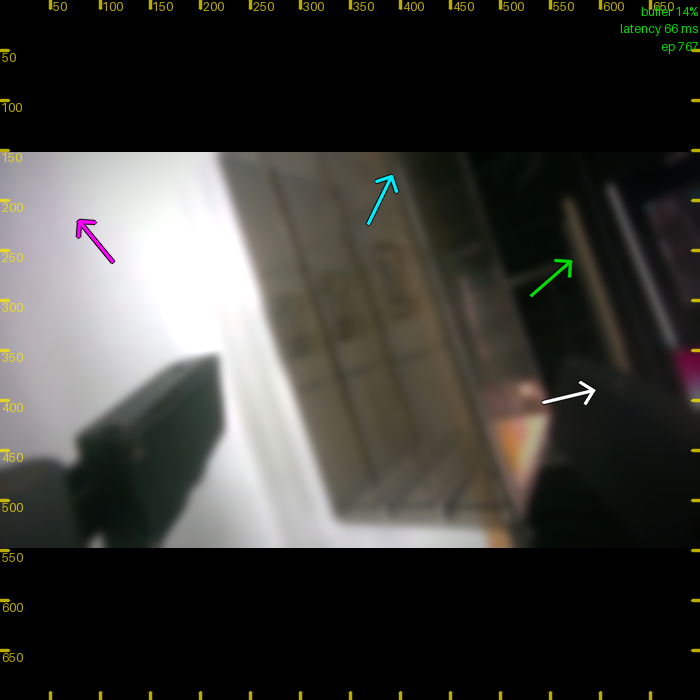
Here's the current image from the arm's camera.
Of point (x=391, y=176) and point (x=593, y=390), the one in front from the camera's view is point (x=593, y=390).
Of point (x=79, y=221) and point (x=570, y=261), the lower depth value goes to point (x=79, y=221).
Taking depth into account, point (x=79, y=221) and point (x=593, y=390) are 19.3 cm apart.
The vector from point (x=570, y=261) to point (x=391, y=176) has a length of 160.2 cm.
